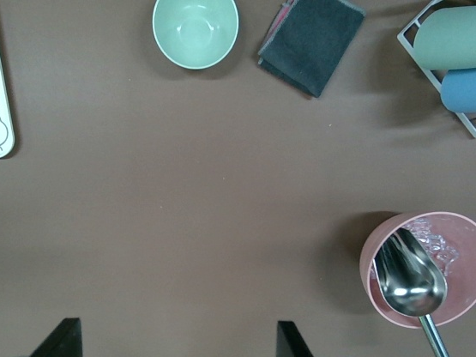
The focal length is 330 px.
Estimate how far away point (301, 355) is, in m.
0.117
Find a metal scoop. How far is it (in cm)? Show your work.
Position in the image: (412, 282)
Edges: (405, 314), (446, 284)
Size in pixels = sqrt((446 - 405)^2 + (314 - 284)^2) = 51 px
Physical size: about 7.7 cm
Depth = focal length * physical size / size in pixels = 330 * 7.7 / 51 = 49.8 cm
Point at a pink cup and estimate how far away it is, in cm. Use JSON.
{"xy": [455, 227], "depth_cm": 52.8}
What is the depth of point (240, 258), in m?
0.597
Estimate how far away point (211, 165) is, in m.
0.556
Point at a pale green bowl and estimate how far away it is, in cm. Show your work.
Position in the image: (195, 30)
Edges: (153, 34), (237, 34)
Size in pixels = 237 - 153 = 84 px
Physical size: about 12.0 cm
Depth = focal length * physical size / size in pixels = 330 * 12.0 / 84 = 47.1 cm
